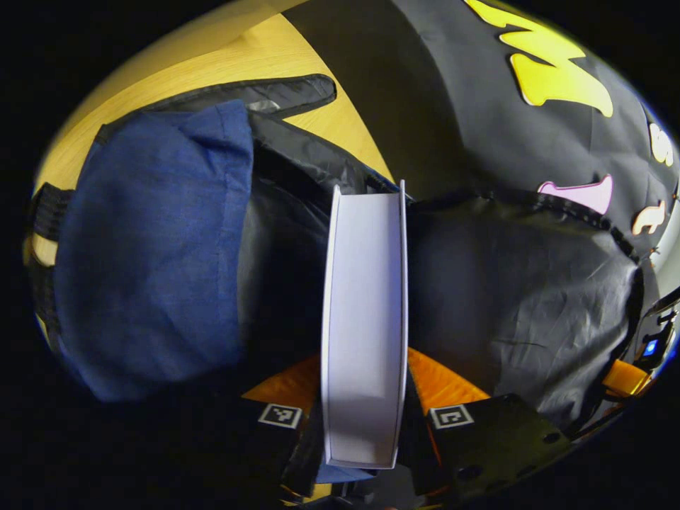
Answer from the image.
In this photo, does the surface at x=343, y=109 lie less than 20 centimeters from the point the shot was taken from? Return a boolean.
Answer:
False
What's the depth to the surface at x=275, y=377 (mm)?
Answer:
102 millimeters.
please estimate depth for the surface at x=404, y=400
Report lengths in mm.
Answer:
81 millimeters.
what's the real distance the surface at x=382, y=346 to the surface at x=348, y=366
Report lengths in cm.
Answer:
1.9 centimeters.
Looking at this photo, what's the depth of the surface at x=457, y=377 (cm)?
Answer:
9.0 centimeters.
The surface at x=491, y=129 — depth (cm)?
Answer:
29.8 centimeters.
